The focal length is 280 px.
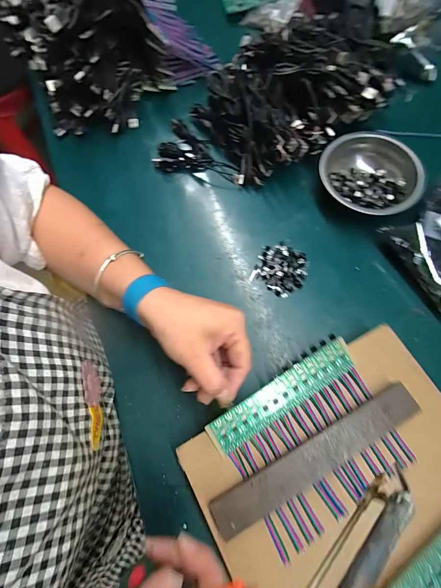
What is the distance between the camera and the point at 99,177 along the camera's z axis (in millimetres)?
424

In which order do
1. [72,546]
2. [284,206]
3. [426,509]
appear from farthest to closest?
[284,206], [426,509], [72,546]

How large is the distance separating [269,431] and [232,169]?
1.156 ft

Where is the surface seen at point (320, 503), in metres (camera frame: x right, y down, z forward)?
(0.090, 0.189, 0.255)

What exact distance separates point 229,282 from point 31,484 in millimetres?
267

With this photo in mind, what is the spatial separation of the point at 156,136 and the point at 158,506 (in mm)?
494

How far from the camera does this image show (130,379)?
0.331 meters

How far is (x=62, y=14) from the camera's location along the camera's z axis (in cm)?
33.1

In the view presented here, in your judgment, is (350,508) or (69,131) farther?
(69,131)

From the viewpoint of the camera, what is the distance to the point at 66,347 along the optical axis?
236mm

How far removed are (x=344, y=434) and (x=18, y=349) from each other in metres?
0.278

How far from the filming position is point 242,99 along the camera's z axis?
409 mm

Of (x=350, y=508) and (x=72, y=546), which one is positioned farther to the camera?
(x=350, y=508)

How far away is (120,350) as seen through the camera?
13.20 inches

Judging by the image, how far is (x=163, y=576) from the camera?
0.168 metres

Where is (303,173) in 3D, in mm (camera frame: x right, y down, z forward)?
(120, -175, 411)

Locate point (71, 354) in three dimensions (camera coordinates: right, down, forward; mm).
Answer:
(-126, 51, 239)

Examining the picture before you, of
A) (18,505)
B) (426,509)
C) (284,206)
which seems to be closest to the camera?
(18,505)

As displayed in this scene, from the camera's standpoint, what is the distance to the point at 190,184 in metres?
0.423

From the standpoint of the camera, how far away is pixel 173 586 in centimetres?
16.4

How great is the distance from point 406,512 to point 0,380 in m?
0.261

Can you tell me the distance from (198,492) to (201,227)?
0.302 meters

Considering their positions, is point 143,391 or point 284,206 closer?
point 143,391
